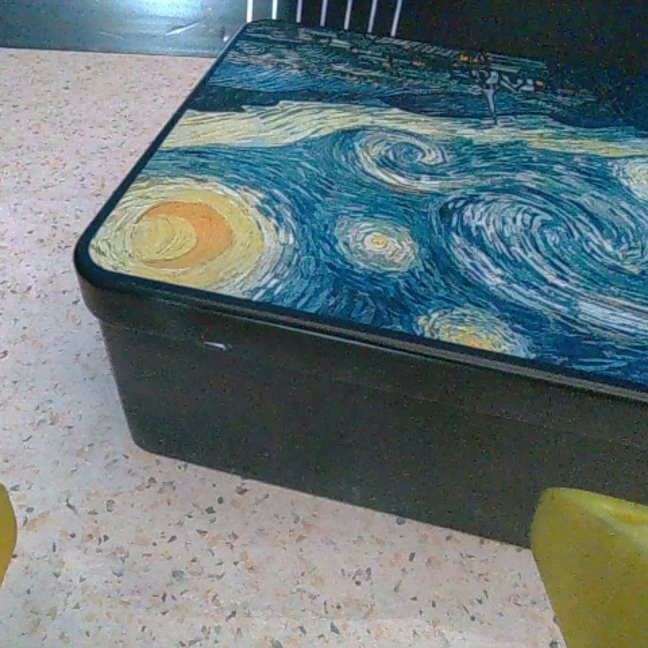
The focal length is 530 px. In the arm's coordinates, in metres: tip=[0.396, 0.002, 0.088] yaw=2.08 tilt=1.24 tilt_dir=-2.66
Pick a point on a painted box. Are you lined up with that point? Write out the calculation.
Painted box: at (388, 280)
Going straight down, the gripper lands at: (251, 630)
Error right in the image: about 0.027 m
Error up in the image: about 0.055 m
Image right, in the arm's axes = (cos(yaw), sin(yaw)) = (cos(2.08), sin(2.08)) = (-0.487, 0.873)
Image up, in the arm's axes = (-sin(yaw), cos(yaw)) = (-0.873, -0.487)
Move = error right * image right + error up * image up = 0.027 * (-0.487, 0.873) + 0.055 * (-0.873, -0.487) = (-0.061, -0.003) m
Target = tip + move = (0.396, 0.002) + (-0.061, -0.003) = (0.335, -0.001) m
Distance to move = sqrt((-0.061)^2 + (-0.003)^2) = 0.061 m
Lined up (within 0.02 m)? 0.061 >= 0.02, so no
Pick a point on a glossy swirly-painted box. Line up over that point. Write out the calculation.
Glossy swirly-painted box: at (469, 208)
Going straight down, the gripper lands at: (251, 630)
Error right in the image: about 0.054 m
Error up in the image: about 0.085 m
Image right, in the arm's axes = (cos(yaw), sin(yaw)) = (cos(2.08), sin(2.08)) = (-0.487, 0.873)
Image up, in the arm's axes = (-sin(yaw), cos(yaw)) = (-0.873, -0.487)
Move = error right * image right + error up * image up = 0.054 * (-0.487, 0.873) + 0.085 * (-0.873, -0.487) = (-0.101, 0.006) m
Target = tip + move = (0.396, 0.002) + (-0.101, 0.006) = (0.295, 0.008) m
Distance to move = sqrt((-0.101)^2 + 0.006^2) = 0.101 m
Lined up before moving (within 0.02 m)? 0.101 >= 0.02, so no
